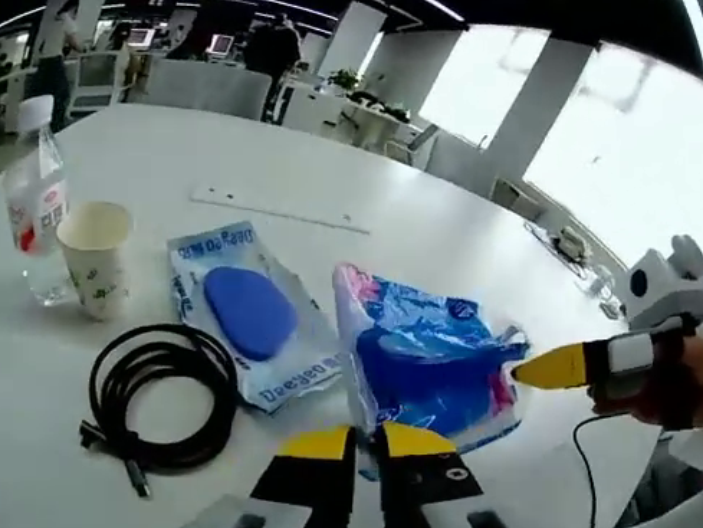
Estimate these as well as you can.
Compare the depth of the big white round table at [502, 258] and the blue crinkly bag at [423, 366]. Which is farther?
The big white round table is further away.
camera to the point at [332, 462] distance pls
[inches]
Estimated at 3.0 in.
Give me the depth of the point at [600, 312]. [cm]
77.4 cm, roughly.
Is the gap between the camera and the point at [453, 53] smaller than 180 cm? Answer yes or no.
No
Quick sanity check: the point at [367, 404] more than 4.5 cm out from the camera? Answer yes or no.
Yes
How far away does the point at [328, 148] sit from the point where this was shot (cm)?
The point at [328, 148] sits about 84.0 cm away.
